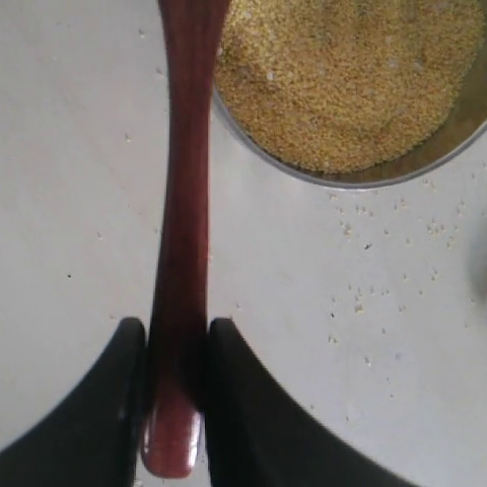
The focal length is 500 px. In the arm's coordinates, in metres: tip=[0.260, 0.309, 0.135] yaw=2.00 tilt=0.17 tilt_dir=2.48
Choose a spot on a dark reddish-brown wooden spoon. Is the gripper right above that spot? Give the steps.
Dark reddish-brown wooden spoon: pixel (193, 22)
Where the gripper would land: (176, 354)
Error right in the picture ≈ 0.002 m
Error up in the picture ≈ 0.075 m
Picture right, in the arm's axes = (cos(yaw), sin(yaw)) = (cos(2.00), sin(2.00)) = (-0.416, 0.909)
Picture up, in the arm's axes = (-sin(yaw), cos(yaw)) = (-0.909, -0.416)
Move = error right · picture right + error up · picture up = 0.002 · (-0.416, 0.909) + 0.075 · (-0.909, -0.416) = (-0.069, -0.029) m
New position = tip + move = (0.260, 0.309) + (-0.069, -0.029) = (0.191, 0.280) m
Distance to move = √((-0.069)² + (-0.029)²) = 0.075 m
Lined up (within 0.02 m)? 0.075 ≥ 0.02, so no
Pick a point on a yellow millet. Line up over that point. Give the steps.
Yellow millet: pixel (337, 85)
Where the gripper would land: (176, 354)
Error right in the picture ≈ 0.080 m
Error up in the picture ≈ 0.062 m
Picture right, in the arm's axes = (cos(yaw), sin(yaw)) = (cos(2.00), sin(2.00)) = (-0.416, 0.909)
Picture up, in the arm's axes = (-sin(yaw), cos(yaw)) = (-0.909, -0.416)
Move = error right · picture right + error up · picture up = 0.080 · (-0.416, 0.909) + 0.062 · (-0.909, -0.416) = (-0.090, 0.047) m
New position = tip + move = (0.260, 0.309) + (-0.090, 0.047) = (0.170, 0.356) m
Distance to move = √((-0.090)² + 0.047²) = 0.102 m
Lined up already (within 0.02 m)? 0.102 ≥ 0.02, so no
